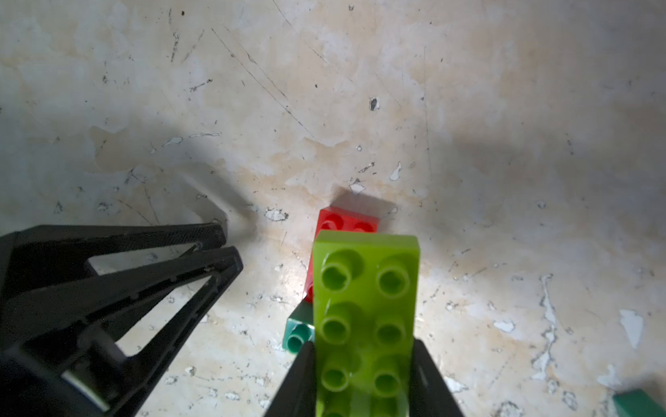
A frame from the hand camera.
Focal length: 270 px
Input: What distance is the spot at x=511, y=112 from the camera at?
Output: 13.6 cm
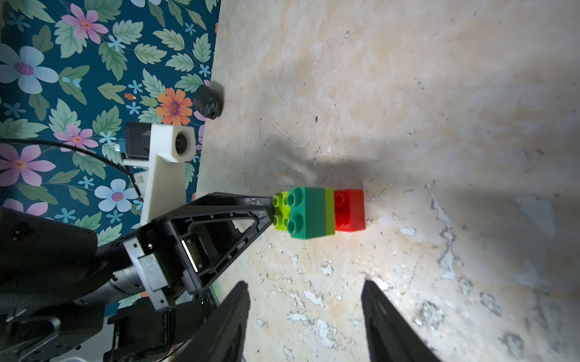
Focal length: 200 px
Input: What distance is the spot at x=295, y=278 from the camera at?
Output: 22.9 cm
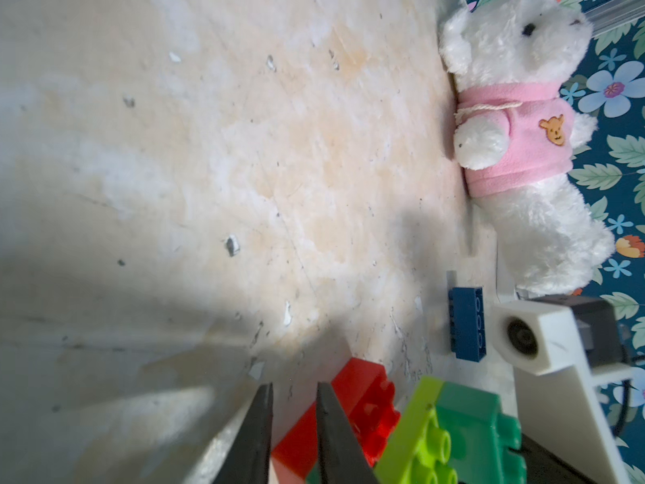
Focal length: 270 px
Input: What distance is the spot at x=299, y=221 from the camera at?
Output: 12.9 cm
